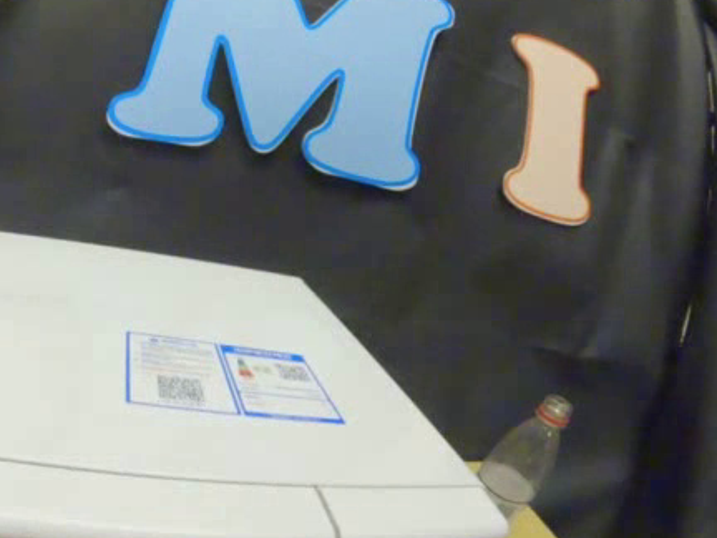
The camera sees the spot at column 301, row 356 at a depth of 254 mm.
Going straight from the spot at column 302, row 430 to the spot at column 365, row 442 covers 26 mm.
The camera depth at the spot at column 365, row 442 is 192 mm.
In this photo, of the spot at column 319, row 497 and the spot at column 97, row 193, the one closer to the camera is the spot at column 319, row 497.
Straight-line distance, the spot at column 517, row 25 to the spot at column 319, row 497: 747 mm.
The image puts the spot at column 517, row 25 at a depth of 667 mm.
